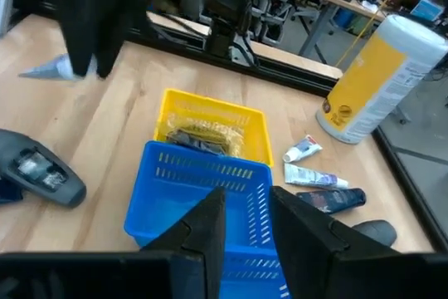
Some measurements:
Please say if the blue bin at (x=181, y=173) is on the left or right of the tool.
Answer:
left
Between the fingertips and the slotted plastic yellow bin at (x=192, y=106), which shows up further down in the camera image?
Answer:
the fingertips
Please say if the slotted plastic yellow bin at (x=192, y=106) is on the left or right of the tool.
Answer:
left
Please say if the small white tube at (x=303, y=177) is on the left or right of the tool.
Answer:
right
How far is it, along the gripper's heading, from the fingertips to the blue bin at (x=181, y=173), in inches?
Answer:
approx. 8.1 in
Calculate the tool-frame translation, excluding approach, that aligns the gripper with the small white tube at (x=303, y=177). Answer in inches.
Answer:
4.6 in right and 5.0 in down
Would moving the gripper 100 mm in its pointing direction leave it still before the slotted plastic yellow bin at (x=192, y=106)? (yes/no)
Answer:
yes
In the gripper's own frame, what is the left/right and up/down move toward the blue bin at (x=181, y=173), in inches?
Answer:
2.3 in left and 3.4 in down
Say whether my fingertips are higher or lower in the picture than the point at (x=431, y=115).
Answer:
lower
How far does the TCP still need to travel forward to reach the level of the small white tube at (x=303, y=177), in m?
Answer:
approx. 0.275 m
